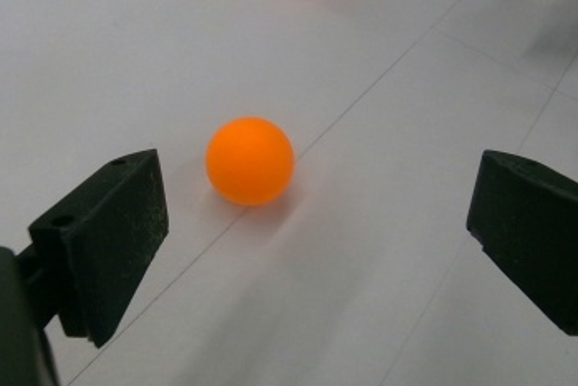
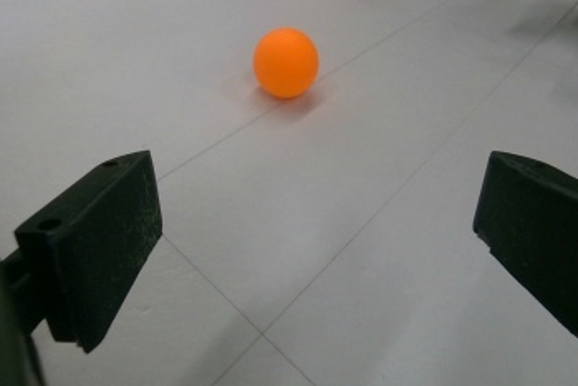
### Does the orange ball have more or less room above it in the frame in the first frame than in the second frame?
more

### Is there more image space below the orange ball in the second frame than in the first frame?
yes

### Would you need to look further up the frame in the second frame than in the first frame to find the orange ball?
yes

